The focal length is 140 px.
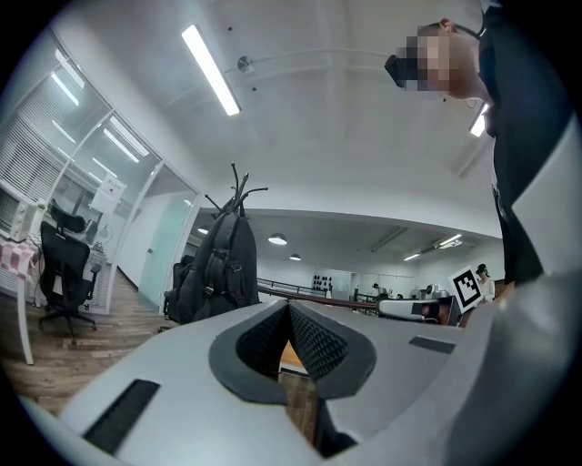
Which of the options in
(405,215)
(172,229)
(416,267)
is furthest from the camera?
(416,267)

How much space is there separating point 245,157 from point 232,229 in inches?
112.77

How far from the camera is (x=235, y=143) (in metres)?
2.467

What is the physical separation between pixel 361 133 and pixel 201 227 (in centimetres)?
526.6

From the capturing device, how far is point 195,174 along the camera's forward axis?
223.8 cm

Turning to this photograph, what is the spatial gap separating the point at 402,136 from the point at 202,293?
341.9 cm

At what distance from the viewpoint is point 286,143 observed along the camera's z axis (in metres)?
2.506

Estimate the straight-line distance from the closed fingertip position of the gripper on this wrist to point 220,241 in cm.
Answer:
45.8

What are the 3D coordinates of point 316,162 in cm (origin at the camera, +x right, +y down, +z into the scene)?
(50.9, -130.9, 230.7)

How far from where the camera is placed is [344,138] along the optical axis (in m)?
2.206

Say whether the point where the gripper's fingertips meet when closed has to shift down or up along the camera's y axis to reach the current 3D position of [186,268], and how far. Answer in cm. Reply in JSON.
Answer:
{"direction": "down", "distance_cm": 7.8}

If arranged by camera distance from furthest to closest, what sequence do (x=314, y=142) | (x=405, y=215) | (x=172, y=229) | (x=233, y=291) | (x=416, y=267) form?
(x=416, y=267) > (x=314, y=142) > (x=172, y=229) > (x=405, y=215) > (x=233, y=291)

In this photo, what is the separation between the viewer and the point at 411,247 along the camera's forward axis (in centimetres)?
490.5

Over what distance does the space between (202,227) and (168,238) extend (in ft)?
8.632

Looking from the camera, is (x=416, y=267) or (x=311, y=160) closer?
(x=311, y=160)

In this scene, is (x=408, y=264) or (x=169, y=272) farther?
(x=408, y=264)

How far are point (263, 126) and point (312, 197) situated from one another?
173.8cm

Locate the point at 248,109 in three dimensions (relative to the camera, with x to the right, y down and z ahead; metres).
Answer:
(-0.709, -2.205, 1.884)

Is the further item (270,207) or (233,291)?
(270,207)

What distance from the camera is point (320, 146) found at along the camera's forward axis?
2.453 m

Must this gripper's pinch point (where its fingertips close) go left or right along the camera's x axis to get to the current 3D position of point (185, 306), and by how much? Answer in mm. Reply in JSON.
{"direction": "left", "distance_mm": 334}

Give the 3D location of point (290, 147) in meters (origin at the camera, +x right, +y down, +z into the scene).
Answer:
(0.034, -1.807, 2.593)

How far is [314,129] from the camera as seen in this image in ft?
7.104

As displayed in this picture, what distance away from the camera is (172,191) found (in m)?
1.886

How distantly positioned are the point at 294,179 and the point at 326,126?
1.200 meters

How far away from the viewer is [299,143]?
8.113 ft

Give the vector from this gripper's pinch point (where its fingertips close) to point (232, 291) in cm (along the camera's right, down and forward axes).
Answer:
(-21.5, 15.7, 35.3)
